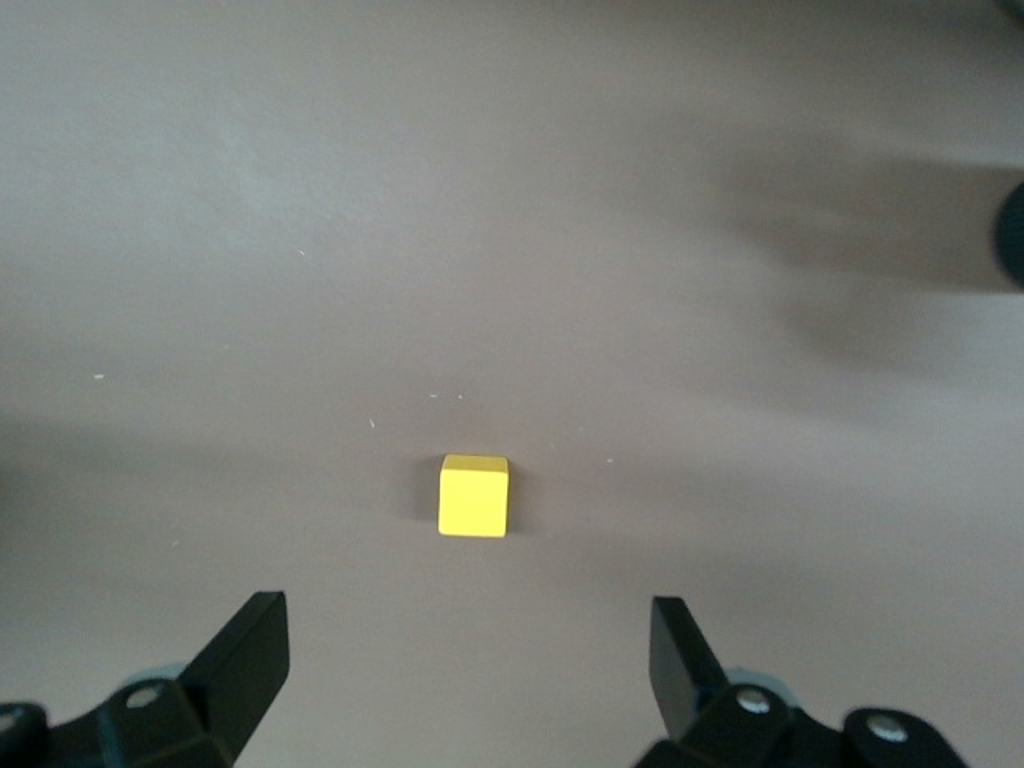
> open gripper how much for the yellow block (cm)? Leave out the unit.
4.8
